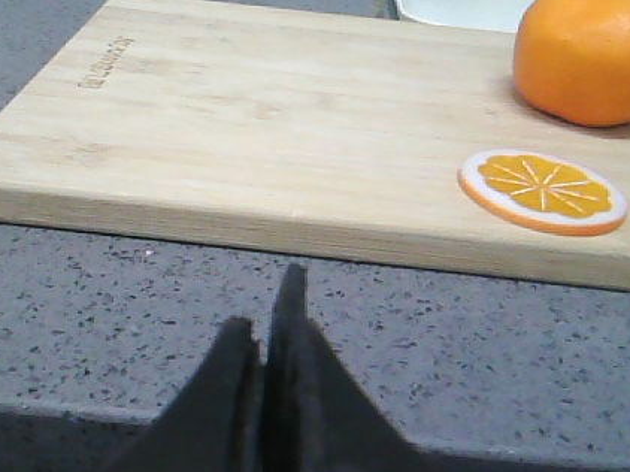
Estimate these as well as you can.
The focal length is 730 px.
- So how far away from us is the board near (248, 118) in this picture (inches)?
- about 12 inches
